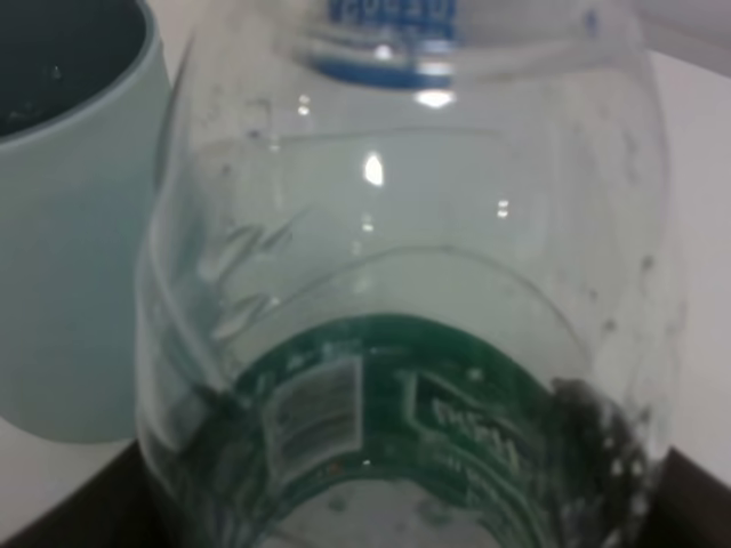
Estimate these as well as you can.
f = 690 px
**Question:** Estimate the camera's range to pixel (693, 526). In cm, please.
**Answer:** 7.6 cm

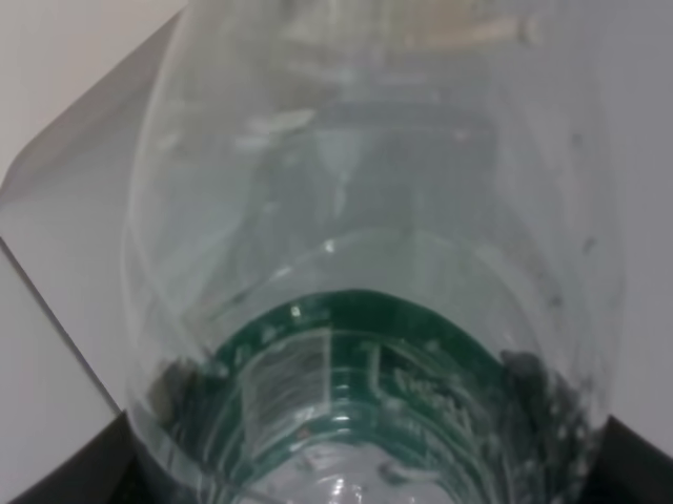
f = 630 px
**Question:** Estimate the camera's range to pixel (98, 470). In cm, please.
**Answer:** 8.1 cm

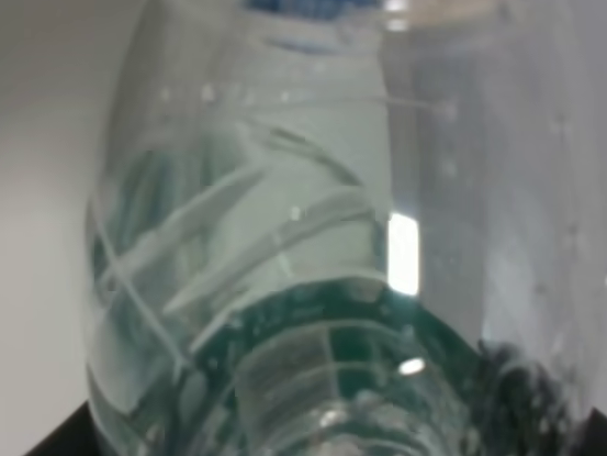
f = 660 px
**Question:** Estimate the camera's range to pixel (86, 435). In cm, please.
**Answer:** 8.7 cm

